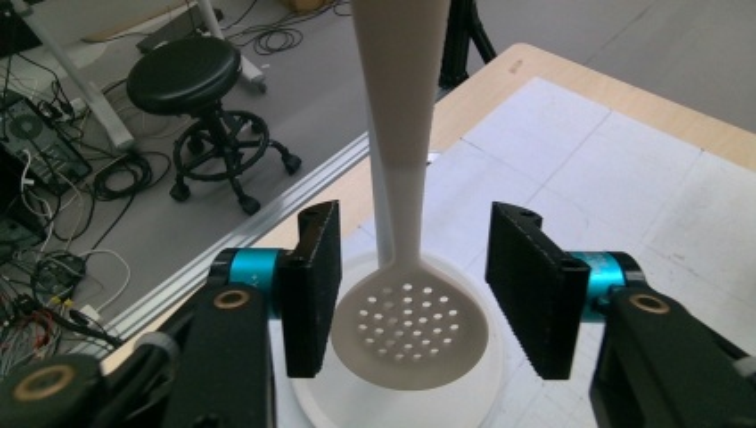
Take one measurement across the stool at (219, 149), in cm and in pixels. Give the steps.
Real span ≈ 55.3 cm
Edges: (160, 46), (254, 210)
Span in the image = √((254 - 160)² + (210 - 46)²) = 189 px
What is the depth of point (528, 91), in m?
0.601
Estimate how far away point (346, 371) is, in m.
0.365
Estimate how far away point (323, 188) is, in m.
1.367
